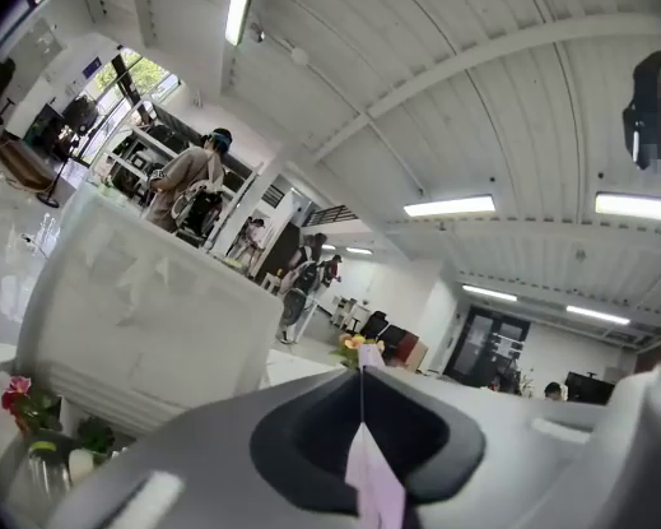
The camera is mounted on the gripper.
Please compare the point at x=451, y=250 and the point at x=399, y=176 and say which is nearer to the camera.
The point at x=399, y=176
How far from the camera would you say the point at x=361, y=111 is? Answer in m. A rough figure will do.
About 1.8m
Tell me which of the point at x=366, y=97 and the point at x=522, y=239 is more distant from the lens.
The point at x=522, y=239
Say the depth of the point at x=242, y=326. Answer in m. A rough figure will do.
About 0.3m
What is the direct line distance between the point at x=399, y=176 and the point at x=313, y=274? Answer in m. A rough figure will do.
About 1.9m
